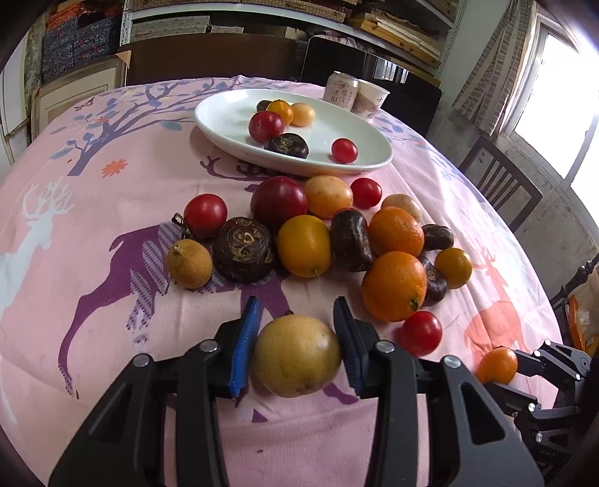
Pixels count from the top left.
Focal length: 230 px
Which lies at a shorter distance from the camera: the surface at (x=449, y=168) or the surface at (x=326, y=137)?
surface at (x=326, y=137)

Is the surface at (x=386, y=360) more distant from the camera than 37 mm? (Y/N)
Y

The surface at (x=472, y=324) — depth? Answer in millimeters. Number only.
157

